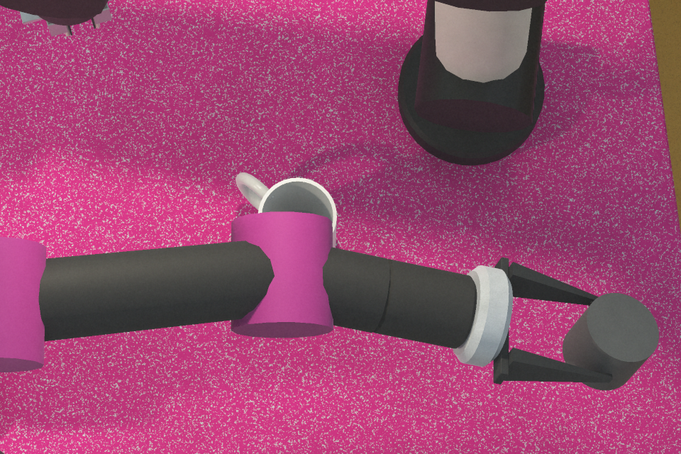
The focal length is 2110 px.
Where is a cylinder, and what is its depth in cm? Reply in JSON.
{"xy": [612, 338], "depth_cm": 149.5}
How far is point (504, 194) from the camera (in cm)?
186.2
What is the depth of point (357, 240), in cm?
185.2
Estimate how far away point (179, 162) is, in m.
1.865
